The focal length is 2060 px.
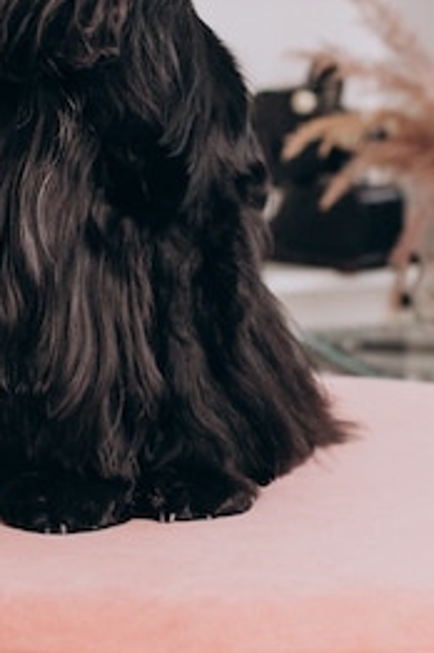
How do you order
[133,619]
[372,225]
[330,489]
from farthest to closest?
[372,225] > [330,489] > [133,619]

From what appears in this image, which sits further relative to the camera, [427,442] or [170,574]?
[427,442]

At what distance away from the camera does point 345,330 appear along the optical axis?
2781 mm

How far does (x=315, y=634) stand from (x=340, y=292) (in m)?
2.39

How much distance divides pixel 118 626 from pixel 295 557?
0.43ft

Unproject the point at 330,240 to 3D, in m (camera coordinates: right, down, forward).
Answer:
(0.17, -0.13, 3.14)

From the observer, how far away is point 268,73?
336cm

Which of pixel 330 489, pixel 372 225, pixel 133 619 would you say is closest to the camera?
pixel 133 619

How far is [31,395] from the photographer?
1167 mm

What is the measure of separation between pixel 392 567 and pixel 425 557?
0.03 m

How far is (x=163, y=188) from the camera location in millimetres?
1176

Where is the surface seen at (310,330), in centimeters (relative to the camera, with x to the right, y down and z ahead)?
(14, 0, 301)

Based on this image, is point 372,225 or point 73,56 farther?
point 372,225

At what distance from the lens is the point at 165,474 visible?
1220 millimetres

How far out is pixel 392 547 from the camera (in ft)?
3.78

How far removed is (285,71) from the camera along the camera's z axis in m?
3.35

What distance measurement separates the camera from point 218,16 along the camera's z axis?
3.32m

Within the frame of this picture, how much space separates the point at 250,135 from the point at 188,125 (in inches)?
3.1

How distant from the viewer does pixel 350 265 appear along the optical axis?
3119mm

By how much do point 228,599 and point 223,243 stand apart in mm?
251

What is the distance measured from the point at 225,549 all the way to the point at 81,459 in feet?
0.35

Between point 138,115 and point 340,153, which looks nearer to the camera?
point 138,115

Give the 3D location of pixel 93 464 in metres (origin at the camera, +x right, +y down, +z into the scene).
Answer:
(-0.07, 0.08, 1.19)
